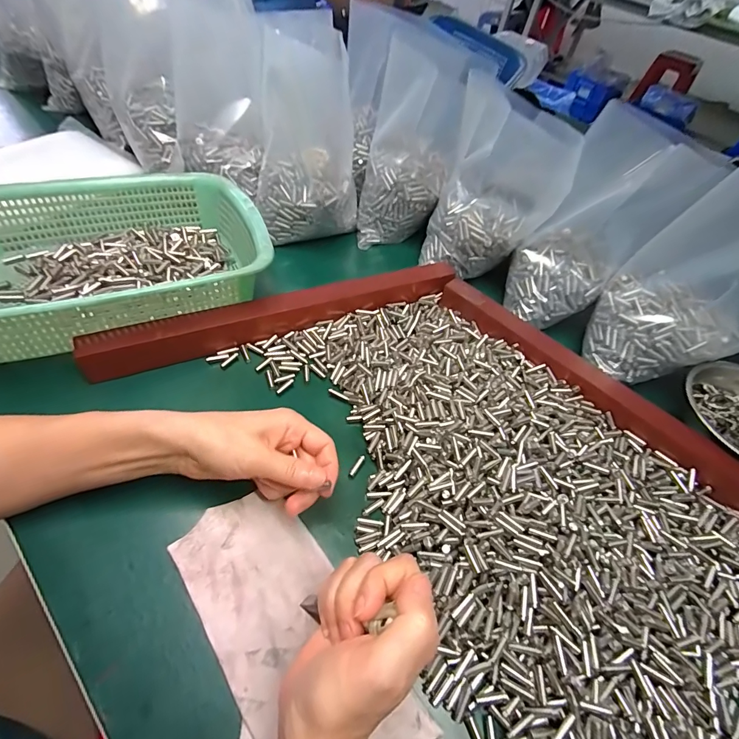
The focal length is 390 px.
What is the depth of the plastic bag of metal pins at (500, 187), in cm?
46.6
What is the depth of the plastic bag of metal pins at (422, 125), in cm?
51.9
